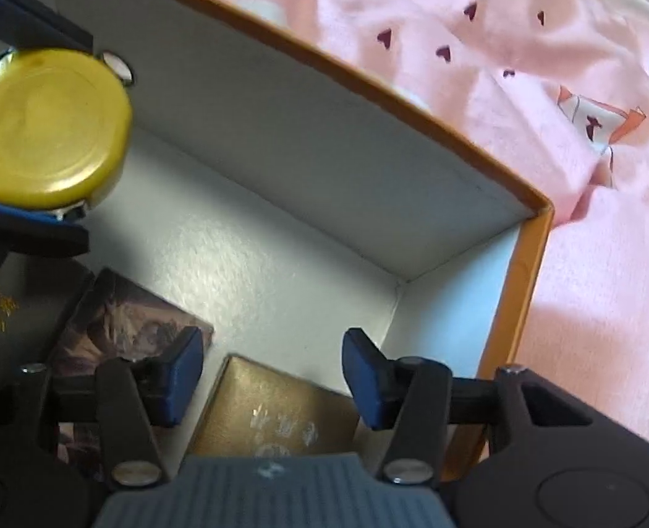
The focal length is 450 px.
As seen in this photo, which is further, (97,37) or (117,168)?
(97,37)

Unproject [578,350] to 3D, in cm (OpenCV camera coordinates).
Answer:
(11.1, 3.9, 17.7)

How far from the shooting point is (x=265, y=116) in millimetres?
170

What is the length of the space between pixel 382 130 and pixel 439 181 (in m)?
0.028

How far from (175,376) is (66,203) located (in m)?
0.055

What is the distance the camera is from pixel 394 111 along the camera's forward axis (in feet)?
0.456

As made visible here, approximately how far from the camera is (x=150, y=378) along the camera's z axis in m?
0.093

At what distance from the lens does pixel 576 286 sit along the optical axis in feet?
0.652

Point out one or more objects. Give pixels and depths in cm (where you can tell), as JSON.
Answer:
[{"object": "dark printed card", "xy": [133, 320], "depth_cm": 18.2}, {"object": "gold booklet", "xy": [275, 422]}]

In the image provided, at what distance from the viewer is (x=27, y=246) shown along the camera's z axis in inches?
3.85

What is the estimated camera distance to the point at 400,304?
234 mm

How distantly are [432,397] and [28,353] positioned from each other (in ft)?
0.514

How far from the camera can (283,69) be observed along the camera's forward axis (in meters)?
0.142

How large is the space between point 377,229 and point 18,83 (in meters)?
0.156

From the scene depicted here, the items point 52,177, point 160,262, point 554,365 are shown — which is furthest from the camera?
point 160,262

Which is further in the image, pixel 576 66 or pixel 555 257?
pixel 576 66

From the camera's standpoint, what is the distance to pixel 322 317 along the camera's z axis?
22.7 centimetres

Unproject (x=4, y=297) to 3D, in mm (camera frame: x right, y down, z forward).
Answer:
(-131, 16, 158)
